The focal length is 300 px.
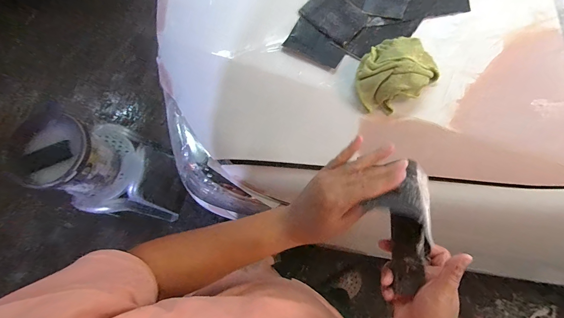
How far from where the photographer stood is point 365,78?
19.18 inches

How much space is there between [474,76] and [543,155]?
15.2 centimetres

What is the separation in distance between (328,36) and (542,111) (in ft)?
1.147

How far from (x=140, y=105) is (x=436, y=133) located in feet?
5.533

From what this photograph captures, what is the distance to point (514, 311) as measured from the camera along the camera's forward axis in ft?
5.029

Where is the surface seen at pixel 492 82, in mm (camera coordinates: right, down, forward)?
(329, -119, 473)

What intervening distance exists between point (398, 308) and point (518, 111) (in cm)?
34.1

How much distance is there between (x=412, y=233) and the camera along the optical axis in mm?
399

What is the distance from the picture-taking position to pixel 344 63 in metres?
0.534

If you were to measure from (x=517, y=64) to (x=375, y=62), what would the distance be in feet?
0.711

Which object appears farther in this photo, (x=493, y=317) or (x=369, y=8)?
(x=493, y=317)

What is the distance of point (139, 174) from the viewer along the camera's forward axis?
3.672 feet

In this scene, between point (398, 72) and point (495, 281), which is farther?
point (495, 281)

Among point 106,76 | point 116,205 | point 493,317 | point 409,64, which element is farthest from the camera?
point 106,76

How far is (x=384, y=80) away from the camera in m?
0.467

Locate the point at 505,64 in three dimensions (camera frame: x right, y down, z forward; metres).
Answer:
(0.349, -0.147, 0.472)

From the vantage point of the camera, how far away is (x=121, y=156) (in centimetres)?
111.4

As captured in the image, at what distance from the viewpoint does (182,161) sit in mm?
740

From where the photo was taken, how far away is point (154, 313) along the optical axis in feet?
0.876

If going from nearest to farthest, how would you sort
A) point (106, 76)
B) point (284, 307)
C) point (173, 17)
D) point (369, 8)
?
point (284, 307) → point (369, 8) → point (173, 17) → point (106, 76)

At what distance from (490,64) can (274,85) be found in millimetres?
355

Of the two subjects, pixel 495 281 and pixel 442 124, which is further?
pixel 495 281

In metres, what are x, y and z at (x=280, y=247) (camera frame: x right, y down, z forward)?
(-0.002, 0.118, 0.404)
